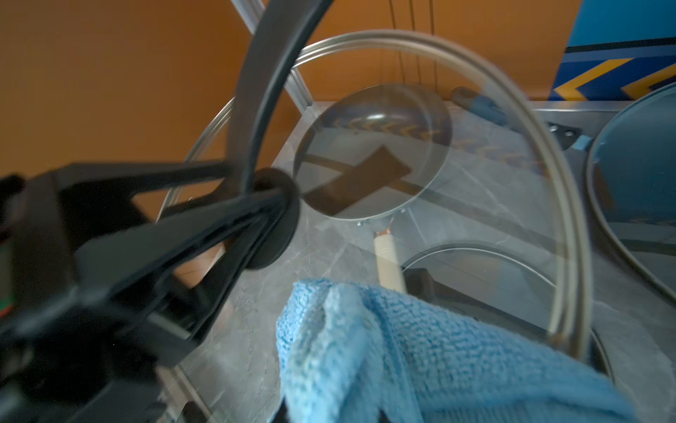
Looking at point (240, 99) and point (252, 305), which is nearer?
point (240, 99)

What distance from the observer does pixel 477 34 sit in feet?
1.39

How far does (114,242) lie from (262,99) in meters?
0.07

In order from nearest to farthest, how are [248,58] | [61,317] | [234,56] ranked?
[61,317], [248,58], [234,56]

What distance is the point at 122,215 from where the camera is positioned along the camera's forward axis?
0.366 feet

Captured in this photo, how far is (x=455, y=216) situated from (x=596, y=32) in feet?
1.05

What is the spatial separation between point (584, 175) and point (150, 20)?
73.4 centimetres

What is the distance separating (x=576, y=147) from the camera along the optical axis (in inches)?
12.14

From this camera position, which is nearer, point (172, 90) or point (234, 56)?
point (172, 90)

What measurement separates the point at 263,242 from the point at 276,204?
2.4 cm

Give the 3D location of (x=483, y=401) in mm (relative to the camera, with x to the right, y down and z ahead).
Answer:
(46, 54, 71)

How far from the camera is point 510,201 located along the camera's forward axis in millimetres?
383

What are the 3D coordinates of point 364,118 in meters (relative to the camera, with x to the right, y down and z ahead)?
(0.073, -0.179, 0.519)

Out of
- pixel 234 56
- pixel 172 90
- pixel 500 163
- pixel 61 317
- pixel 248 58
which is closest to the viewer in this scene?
pixel 61 317

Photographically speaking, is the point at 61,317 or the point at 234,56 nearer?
the point at 61,317

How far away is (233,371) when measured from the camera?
1.472 ft

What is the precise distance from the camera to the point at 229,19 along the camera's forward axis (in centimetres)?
56.2

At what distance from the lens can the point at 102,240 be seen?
0.252 ft

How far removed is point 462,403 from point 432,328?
2.0cm

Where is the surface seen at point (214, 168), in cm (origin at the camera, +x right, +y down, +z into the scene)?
(-6.2, -1.9, 12.7)

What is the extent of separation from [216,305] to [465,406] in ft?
0.35

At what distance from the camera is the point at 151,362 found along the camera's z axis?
0.10m

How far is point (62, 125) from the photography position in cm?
39.2
